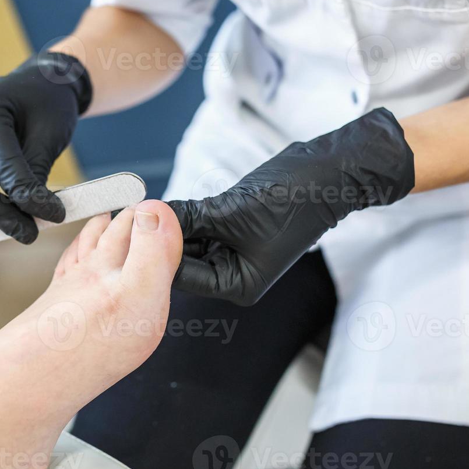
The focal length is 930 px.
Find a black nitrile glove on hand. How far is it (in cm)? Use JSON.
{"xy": [289, 208], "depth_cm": 55.7}
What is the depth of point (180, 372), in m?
0.635
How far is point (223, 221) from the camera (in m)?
0.555
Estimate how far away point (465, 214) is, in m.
0.631
